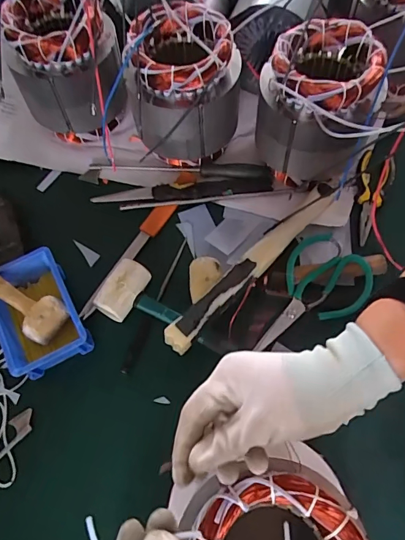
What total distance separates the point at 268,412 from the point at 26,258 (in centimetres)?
39.7

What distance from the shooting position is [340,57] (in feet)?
1.78

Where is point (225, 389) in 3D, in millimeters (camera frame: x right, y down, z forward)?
(16, 84, 293)

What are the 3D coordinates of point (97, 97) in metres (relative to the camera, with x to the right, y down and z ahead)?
(-0.149, -0.245, 0.594)

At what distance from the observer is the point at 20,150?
66.0 centimetres

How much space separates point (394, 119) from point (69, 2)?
51.7 centimetres

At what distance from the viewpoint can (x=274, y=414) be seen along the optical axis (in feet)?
0.91

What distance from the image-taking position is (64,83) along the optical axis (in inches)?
22.55

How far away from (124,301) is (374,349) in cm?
33.7

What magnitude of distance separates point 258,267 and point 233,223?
4.48 inches

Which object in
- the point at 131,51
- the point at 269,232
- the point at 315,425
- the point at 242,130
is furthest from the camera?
the point at 242,130

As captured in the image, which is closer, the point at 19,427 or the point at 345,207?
the point at 19,427

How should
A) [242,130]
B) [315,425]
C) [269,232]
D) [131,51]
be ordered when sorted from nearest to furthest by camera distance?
1. [315,425]
2. [131,51]
3. [269,232]
4. [242,130]

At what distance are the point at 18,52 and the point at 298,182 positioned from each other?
1.364 ft

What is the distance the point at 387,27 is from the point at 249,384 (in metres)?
0.48

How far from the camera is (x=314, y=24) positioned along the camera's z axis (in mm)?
512

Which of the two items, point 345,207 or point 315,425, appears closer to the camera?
point 315,425

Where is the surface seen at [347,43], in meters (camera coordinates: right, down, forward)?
(0.180, -0.282, 0.525)

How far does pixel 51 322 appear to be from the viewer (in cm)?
51.6

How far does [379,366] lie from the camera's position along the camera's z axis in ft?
0.88

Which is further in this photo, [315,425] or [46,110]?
[46,110]

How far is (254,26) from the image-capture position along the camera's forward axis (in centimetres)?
60.8

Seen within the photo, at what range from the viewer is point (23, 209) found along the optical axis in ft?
2.09
